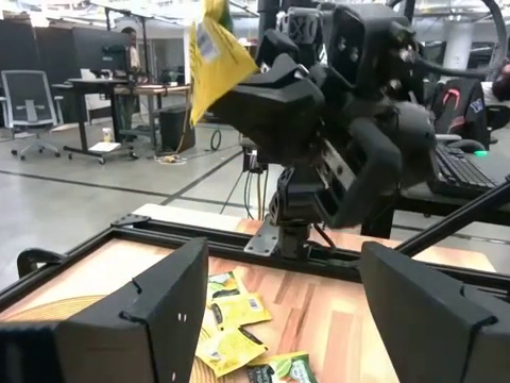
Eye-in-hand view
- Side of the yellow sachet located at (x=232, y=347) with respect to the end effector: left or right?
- left
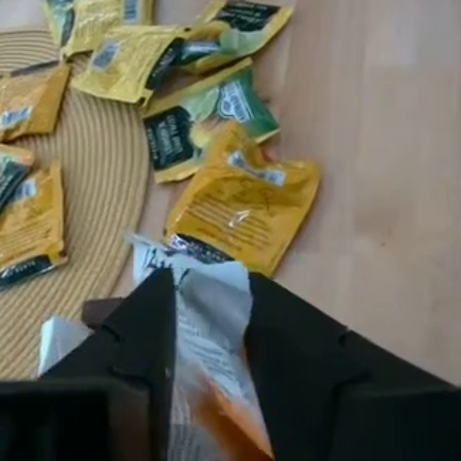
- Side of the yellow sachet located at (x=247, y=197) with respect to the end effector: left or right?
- right
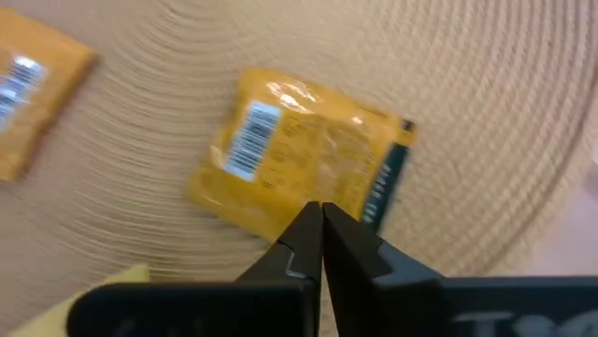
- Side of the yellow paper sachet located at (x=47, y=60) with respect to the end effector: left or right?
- left
